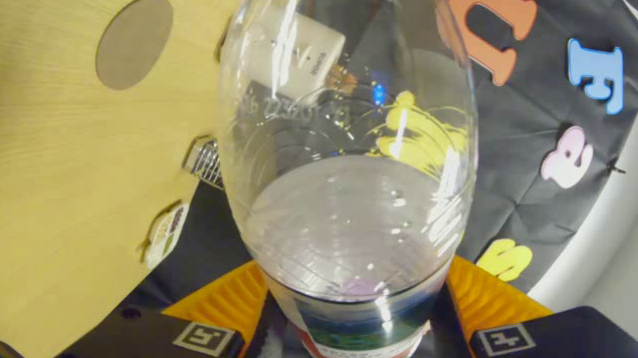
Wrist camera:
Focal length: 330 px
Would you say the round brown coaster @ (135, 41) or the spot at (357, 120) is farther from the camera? The round brown coaster @ (135, 41) is farther.
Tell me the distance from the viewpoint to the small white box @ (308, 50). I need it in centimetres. I'd say 5.8 centimetres.
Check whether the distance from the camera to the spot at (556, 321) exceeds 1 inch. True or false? true
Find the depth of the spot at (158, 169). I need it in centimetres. Approximately 47.0 centimetres.
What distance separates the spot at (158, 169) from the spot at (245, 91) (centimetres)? The distance is about 46.5 centimetres.
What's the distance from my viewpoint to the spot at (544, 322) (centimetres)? 6.8 centimetres, roughly.
